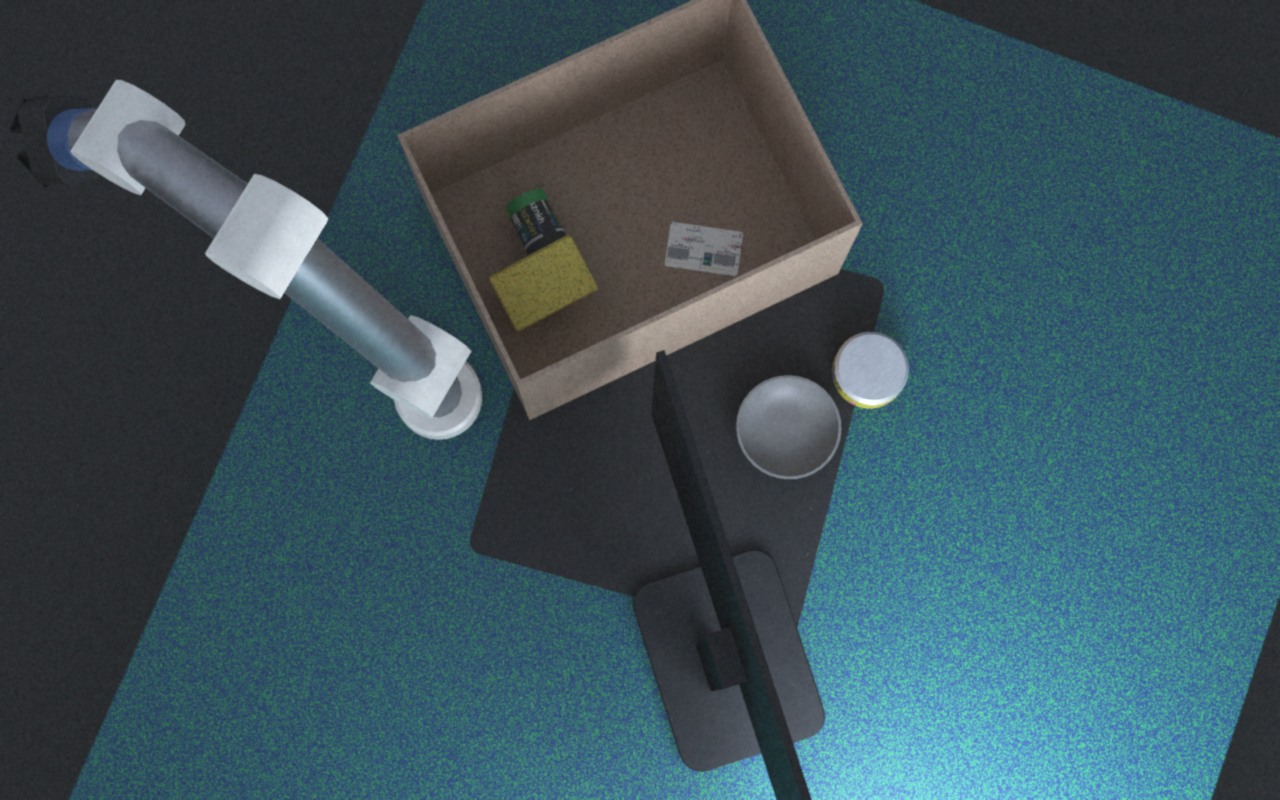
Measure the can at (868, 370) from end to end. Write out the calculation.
Actual span: about 8.7 cm
Endpoints: (832, 370), (908, 370)
Span in the image = 908 - 832 = 76 px
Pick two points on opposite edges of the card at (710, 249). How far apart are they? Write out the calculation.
Actual span: about 8.5 cm
Endpoints: (668, 243), (739, 254)
Span in the image = sqrt((739 - 668)^2 + (254 - 243)^2) = 72 px
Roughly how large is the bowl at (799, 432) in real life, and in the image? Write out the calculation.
Actual span: about 11.9 cm
Endpoints: (742, 404), (835, 450)
Span in the image = sqrt((835 - 742)^2 + (450 - 404)^2) = 104 px
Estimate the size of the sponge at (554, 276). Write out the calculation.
Actual span: about 10.3 cm
Endpoints: (502, 304), (583, 261)
Span in the image = sqrt((583 - 502)^2 + (304 - 261)^2) = 92 px
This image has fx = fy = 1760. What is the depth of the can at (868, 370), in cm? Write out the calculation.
Distance from the camera = focal length * actual span / span in the image = 1760 * 8.7 / 76 = 201.5 cm
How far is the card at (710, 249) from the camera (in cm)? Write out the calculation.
Distance from the camera = focal length * actual span / span in the image = 1760 * 8.5 / 72 = 207.8 cm
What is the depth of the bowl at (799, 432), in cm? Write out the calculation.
Distance from the camera = focal length * actual span / span in the image = 1760 * 11.9 / 104 = 201.4 cm
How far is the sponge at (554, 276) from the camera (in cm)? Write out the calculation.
Distance from the camera = focal length * actual span / span in the image = 1760 * 10.3 / 92 = 197.0 cm
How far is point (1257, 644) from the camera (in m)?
1.99
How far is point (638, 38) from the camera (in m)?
1.91
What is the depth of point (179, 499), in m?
2.69
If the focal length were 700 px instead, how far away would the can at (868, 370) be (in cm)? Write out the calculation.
Distance from the camera = focal length * actual span / span in the image = 700 * 8.7 / 76 = 80.1 cm
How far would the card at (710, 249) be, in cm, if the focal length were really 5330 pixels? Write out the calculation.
Distance from the camera = focal length * actual span / span in the image = 5330 * 8.5 / 72 = 629.2 cm
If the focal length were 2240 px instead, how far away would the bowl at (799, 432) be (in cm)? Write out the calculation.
Distance from the camera = focal length * actual span / span in the image = 2240 * 11.9 / 104 = 256.3 cm
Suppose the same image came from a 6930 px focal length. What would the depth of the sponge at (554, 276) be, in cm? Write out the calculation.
Distance from the camera = focal length * actual span / span in the image = 6930 * 10.3 / 92 = 775.9 cm
